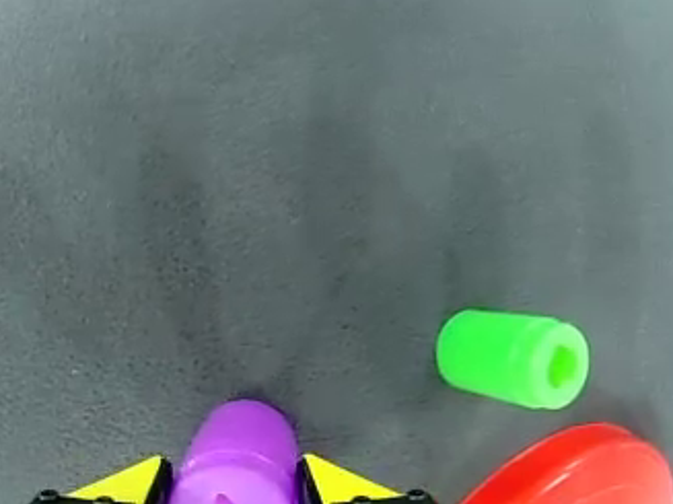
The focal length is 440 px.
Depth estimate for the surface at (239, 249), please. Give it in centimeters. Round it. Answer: Approximately 14 centimeters.
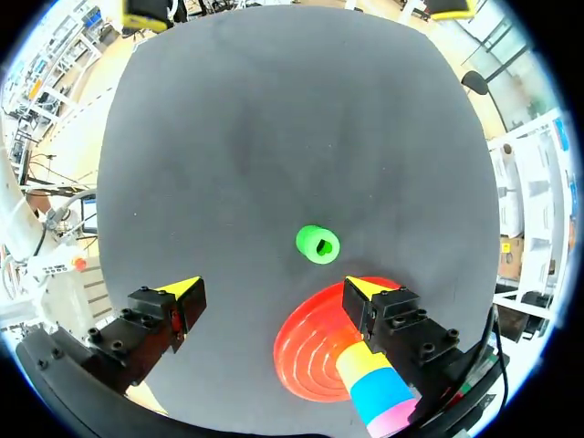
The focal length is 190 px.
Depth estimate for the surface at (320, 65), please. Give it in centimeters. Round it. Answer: Approximately 19 centimeters.
